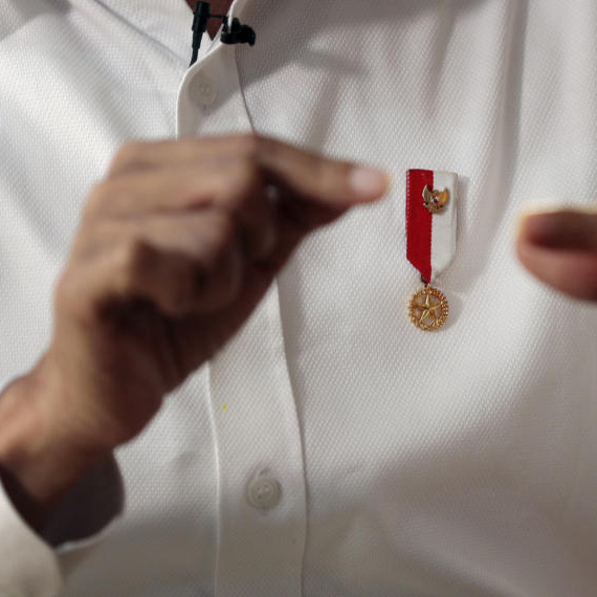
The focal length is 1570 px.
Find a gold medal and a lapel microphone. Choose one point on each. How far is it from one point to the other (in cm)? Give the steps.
Gold medal: at (430, 240), depth ~ 49.7 cm
Lapel microphone: at (225, 29), depth ~ 47.5 cm
Offset across the image ~ 8.8 cm
Depth offset = 49.7 - 47.5 = 2.2 cm
Total distance = sqrt(offset across the image**2 + depth offset**2) = sqrt(8.8**2 + 2.2**2) = 9.1 cm
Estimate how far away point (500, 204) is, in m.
0.51
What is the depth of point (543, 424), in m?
0.50
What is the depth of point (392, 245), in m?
0.50
